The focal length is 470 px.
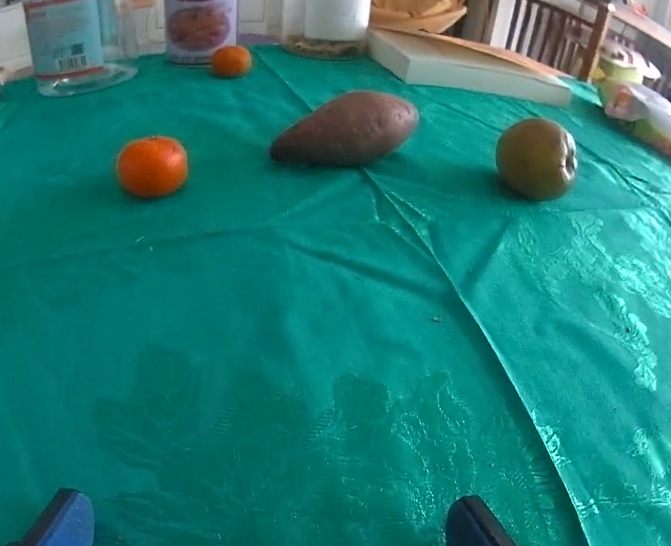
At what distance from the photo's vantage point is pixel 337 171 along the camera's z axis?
24.3 centimetres

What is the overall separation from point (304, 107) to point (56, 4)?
0.202 meters

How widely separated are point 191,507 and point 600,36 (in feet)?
6.877

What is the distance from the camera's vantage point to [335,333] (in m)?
0.157

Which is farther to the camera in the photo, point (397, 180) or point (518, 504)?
point (397, 180)

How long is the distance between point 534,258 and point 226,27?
0.999 ft

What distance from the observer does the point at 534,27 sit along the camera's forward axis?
1868mm

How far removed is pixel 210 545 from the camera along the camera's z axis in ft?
0.322

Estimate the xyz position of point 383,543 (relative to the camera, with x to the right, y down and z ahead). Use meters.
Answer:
(0.014, 0.067, 0.106)

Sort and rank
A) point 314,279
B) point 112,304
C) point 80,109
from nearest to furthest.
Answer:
1. point 112,304
2. point 314,279
3. point 80,109

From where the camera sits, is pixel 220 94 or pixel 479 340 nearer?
pixel 479 340

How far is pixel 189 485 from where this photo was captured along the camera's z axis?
109 millimetres

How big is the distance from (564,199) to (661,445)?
16.7 cm

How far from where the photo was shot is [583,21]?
1.605m

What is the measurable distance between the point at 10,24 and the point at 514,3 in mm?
2482

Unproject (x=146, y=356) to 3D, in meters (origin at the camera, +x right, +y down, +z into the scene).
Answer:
(-0.059, 0.025, 0.139)

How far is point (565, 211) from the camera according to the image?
25.8 cm

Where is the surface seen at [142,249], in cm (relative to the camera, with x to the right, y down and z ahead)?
(-7.6, -1.1, 17.8)

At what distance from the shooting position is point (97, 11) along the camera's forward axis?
0.929 ft

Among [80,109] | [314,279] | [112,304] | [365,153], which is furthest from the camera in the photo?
[80,109]

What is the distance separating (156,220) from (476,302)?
0.136m

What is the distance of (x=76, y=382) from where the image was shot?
5.01 inches

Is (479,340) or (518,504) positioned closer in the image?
(518,504)
